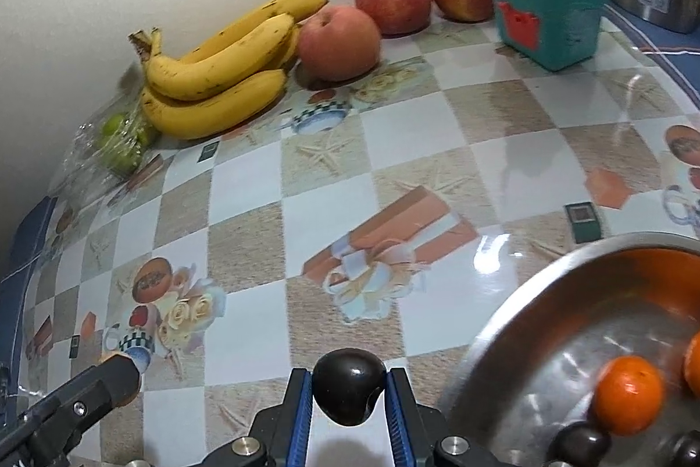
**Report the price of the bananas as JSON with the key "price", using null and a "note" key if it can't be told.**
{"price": null, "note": "The price can't be told from the photo."}

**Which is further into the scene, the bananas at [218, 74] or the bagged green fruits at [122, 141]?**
My answer is the bagged green fruits.

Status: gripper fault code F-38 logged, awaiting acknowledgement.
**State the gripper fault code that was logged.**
Fault code F-38

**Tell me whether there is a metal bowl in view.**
Yes, there is.

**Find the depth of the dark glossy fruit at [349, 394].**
The depth is 4.4 in.

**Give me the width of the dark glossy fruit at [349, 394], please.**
Probably around 0.9 in.

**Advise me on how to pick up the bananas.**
Grip them gently near the stem end so the soft fruit isn't bruised.

